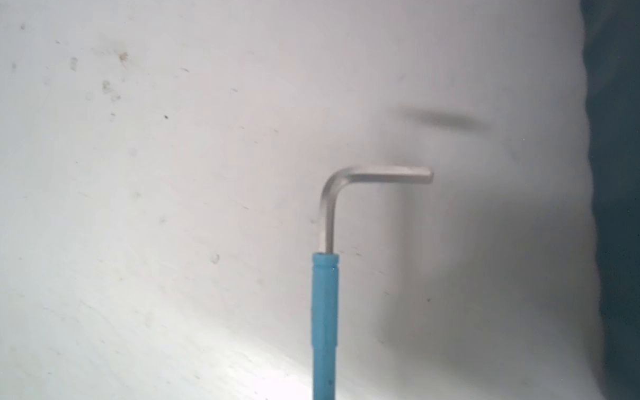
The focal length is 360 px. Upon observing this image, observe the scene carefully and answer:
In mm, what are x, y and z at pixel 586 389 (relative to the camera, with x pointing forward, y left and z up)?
(119, -92, -61)

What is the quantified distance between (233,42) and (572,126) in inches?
5.28

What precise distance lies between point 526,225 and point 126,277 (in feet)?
0.545

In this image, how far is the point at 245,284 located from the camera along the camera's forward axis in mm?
147

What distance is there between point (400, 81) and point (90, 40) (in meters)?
0.146

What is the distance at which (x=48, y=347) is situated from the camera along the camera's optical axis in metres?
0.163

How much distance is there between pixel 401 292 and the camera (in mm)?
134

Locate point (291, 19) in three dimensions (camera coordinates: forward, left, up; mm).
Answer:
(155, 12, 68)

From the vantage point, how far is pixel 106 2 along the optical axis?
175 millimetres

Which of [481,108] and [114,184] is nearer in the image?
[481,108]

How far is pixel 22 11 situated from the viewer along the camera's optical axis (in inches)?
7.29

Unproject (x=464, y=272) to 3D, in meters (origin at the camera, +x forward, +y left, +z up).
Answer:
(0.131, -0.053, -0.025)

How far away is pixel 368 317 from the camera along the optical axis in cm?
13.6

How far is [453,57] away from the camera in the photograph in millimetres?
139

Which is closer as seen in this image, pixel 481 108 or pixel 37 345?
pixel 481 108

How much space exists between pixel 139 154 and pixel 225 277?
67mm

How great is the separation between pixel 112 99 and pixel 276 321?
0.122 metres

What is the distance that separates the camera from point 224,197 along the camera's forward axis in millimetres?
153

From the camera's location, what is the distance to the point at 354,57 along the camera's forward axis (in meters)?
0.147

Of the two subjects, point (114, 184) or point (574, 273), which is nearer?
point (574, 273)

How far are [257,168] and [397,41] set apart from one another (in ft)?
0.235
